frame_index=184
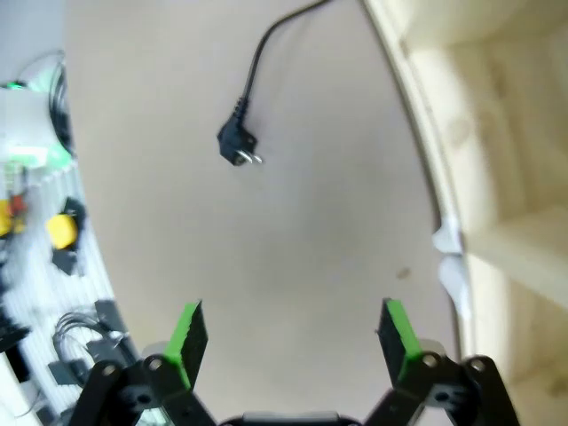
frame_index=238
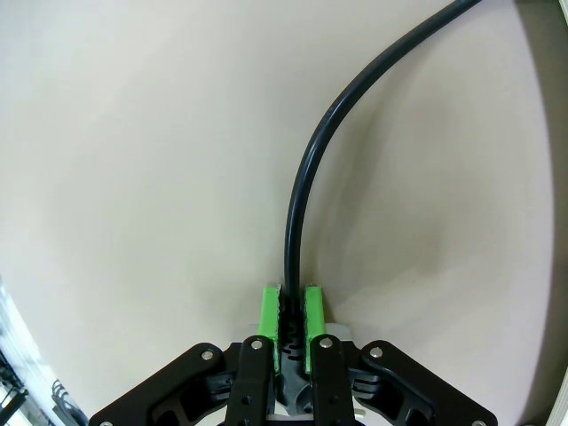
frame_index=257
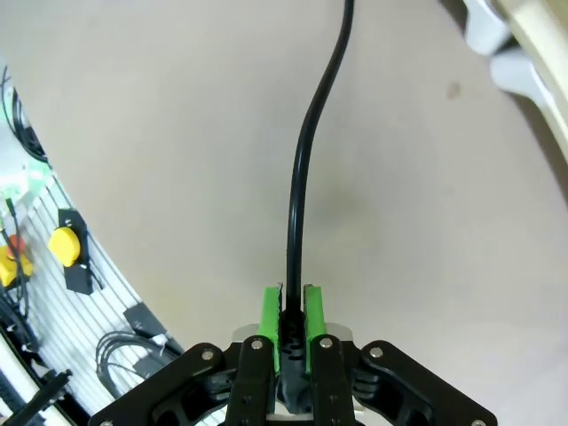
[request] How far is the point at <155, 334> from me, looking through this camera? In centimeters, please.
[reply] 46.9 centimeters
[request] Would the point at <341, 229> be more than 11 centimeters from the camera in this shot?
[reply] yes
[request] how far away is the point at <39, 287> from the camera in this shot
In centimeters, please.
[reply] 52.0 centimeters
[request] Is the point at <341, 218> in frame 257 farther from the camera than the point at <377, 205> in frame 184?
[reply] no
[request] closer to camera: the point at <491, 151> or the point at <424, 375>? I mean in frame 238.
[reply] the point at <424, 375>
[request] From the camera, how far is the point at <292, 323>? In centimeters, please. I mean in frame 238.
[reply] 13.7 centimeters
